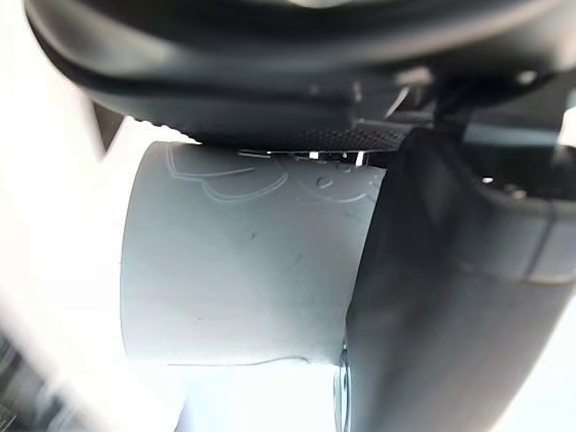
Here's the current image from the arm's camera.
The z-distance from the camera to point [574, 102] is 0.045 metres.
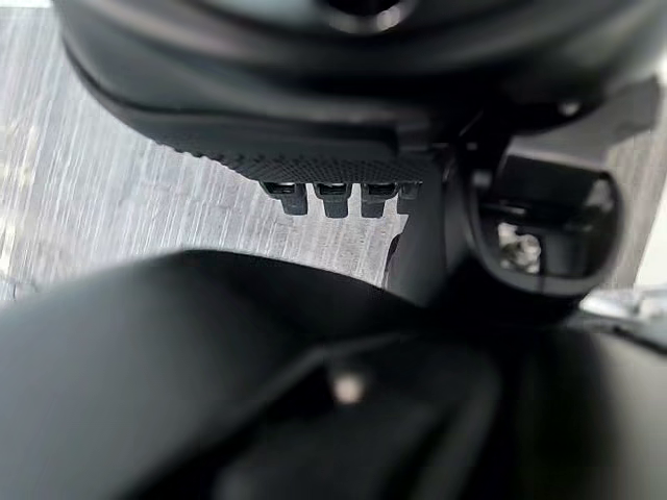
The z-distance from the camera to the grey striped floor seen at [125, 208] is 0.715 metres.
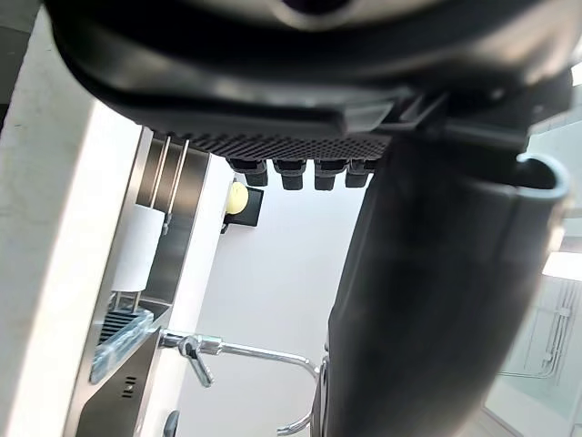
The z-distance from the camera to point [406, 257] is 0.050 metres.
